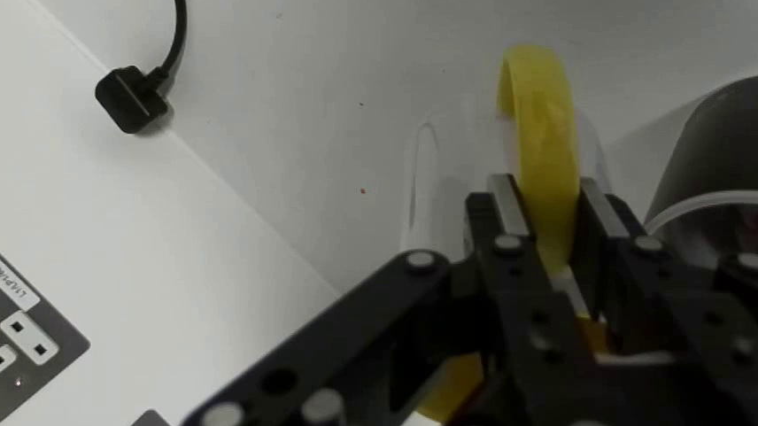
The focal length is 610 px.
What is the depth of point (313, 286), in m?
0.536
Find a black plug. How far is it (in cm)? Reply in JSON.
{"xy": [127, 94], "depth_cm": 48.3}
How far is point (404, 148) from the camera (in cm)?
41.1
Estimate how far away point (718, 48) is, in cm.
27.8
